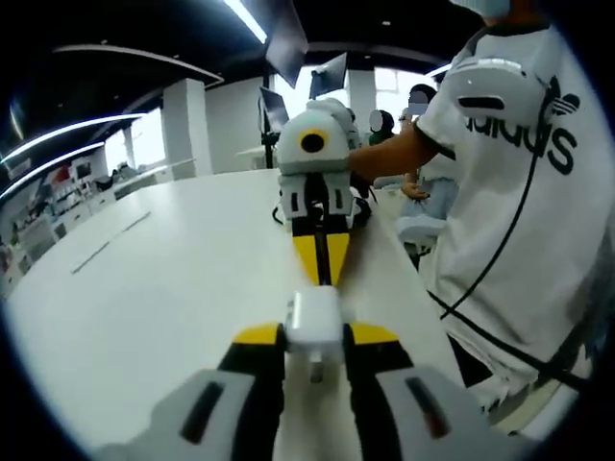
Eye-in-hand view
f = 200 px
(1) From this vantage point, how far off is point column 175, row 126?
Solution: 3.24 metres
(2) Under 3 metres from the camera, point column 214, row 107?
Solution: nope
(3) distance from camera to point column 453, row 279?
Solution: 0.26 metres
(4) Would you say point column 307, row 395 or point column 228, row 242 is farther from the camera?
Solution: point column 228, row 242
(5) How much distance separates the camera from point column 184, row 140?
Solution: 3.40 metres
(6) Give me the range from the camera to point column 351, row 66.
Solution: 3.52 metres
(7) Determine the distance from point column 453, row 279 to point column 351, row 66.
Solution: 5.13 metres
